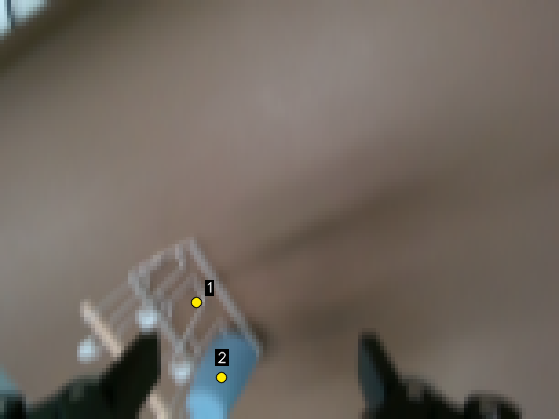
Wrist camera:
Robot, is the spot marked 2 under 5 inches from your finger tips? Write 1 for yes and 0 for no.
0
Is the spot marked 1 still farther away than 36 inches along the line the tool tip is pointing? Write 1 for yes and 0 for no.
0
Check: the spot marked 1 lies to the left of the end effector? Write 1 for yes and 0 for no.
1
